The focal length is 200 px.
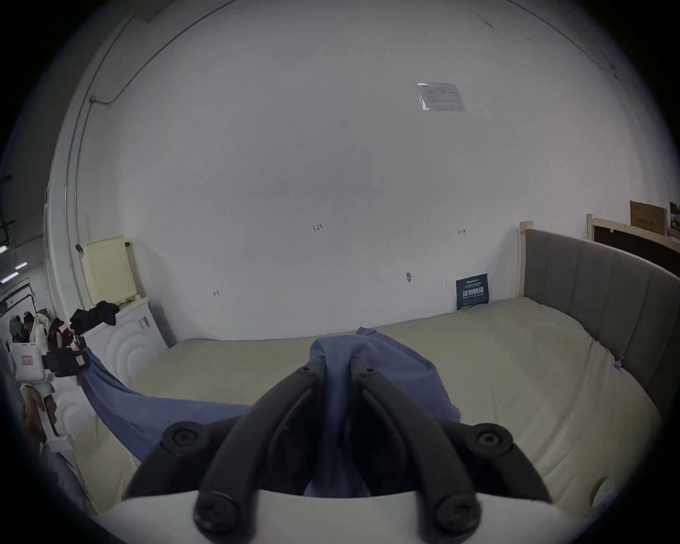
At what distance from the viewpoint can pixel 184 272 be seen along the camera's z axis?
3.194ft

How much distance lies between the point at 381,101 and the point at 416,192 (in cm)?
44.8

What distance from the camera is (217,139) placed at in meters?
0.76

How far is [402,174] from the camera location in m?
0.75

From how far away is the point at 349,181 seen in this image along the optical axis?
77.4 cm

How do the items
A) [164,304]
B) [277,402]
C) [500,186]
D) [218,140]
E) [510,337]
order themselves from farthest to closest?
[164,304] → [218,140] → [500,186] → [510,337] → [277,402]

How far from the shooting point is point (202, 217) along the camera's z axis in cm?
87.4

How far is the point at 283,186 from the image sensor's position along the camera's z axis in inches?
31.62

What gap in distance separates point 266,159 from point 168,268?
3.039ft

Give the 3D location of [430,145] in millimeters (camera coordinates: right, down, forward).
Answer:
(387, -547, 696)

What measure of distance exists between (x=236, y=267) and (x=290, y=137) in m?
0.67

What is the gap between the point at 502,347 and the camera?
48.3cm

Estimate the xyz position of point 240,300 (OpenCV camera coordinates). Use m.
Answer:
(-0.524, 0.146, 0.965)

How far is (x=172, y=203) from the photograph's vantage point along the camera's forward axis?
869 millimetres

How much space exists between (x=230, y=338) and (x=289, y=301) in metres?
0.49

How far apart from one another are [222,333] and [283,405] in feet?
4.04

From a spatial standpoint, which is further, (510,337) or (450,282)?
(450,282)

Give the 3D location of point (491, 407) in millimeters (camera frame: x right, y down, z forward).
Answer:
(365, 326, 321)

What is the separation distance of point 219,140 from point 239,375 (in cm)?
111.3

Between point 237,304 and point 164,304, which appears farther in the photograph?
point 164,304

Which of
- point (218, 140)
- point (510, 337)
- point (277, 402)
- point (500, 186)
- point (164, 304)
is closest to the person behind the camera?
point (277, 402)

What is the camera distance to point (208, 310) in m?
1.01

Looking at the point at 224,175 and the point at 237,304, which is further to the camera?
the point at 237,304
